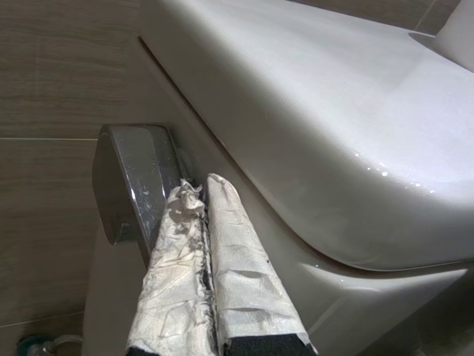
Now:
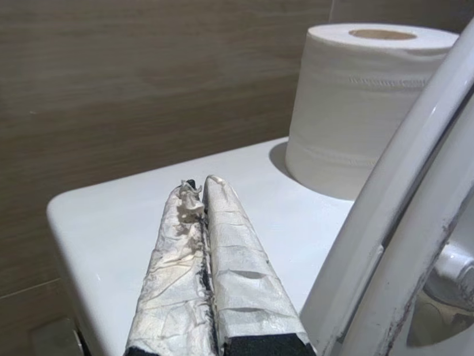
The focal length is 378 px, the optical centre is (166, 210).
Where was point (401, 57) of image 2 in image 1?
out of view
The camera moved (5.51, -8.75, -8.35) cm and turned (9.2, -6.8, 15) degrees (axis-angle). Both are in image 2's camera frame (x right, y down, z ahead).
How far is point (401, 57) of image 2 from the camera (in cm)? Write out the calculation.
Match in image 1: out of view, so can't triangulate
Depth by eye ≈ 21.3 cm
